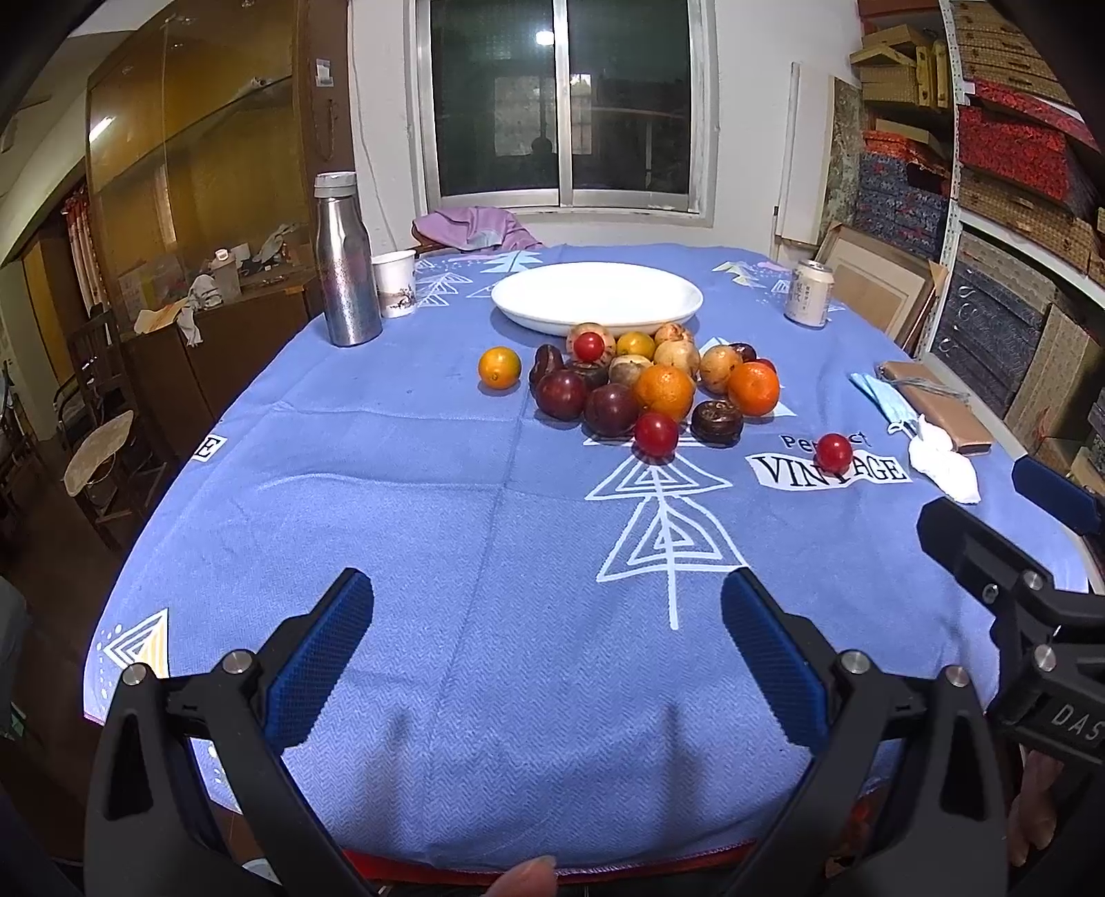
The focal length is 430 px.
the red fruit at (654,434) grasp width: 3cm.
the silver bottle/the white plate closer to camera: The silver bottle.
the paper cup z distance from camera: 50cm.
